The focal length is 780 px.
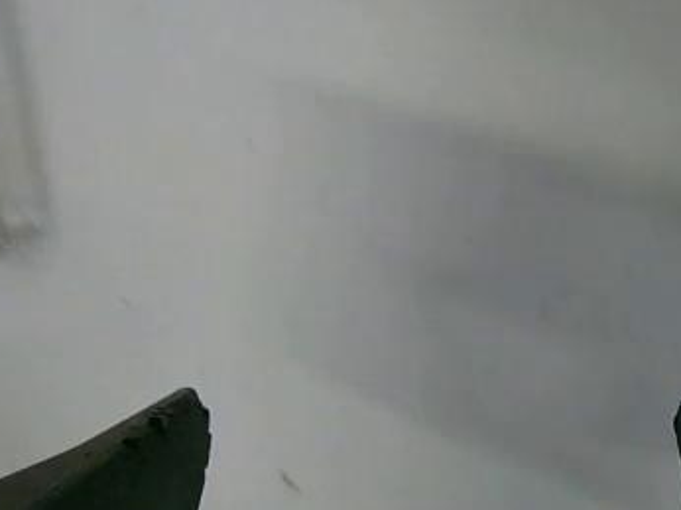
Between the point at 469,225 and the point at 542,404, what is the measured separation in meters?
0.058

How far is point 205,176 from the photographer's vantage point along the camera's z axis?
28.9cm

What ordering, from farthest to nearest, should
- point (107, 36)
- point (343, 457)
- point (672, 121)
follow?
point (107, 36) > point (343, 457) > point (672, 121)

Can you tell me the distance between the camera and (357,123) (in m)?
0.246

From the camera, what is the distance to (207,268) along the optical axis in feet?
0.983

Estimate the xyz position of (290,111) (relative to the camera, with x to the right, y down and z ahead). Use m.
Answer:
(-0.016, -0.046, 0.260)

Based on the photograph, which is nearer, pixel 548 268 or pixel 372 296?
pixel 548 268

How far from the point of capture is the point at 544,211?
0.215 m

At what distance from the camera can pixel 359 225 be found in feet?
0.832

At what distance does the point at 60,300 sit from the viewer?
0.358 metres

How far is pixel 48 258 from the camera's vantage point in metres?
0.355

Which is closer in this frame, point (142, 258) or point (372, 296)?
point (372, 296)

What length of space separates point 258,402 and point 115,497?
0.190 m

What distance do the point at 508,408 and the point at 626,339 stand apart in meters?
0.046

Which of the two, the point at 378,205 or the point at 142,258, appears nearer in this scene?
the point at 378,205

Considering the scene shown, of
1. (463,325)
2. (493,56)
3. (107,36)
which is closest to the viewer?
(493,56)

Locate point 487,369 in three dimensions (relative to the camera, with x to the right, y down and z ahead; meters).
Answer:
(0.045, 0.036, 0.237)

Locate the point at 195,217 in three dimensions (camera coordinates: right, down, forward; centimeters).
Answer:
(-5.3, -1.3, 29.7)

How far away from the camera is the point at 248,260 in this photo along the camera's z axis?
28.6cm

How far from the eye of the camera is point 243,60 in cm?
26.7

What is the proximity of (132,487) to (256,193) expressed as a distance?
0.169 meters

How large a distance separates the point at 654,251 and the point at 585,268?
0.020m

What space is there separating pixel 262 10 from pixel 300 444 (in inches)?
6.04
